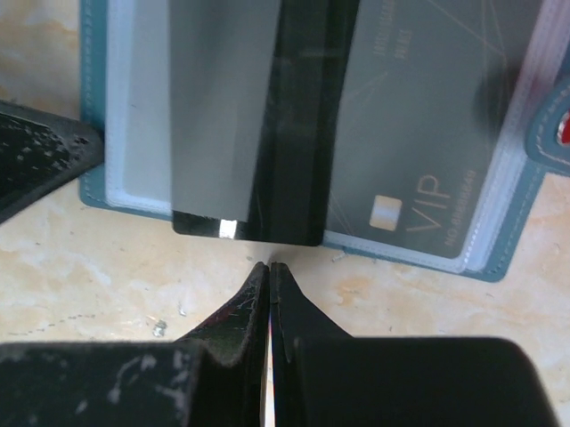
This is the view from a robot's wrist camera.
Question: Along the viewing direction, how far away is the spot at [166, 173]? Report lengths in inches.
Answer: 5.2

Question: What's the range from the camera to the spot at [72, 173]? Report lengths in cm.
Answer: 12.3

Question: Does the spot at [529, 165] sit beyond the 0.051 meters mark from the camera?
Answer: Yes.

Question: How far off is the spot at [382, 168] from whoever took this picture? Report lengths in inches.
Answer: 4.9

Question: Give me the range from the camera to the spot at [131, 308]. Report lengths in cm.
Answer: 16.8

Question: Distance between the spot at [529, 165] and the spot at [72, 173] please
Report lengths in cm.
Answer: 14.3

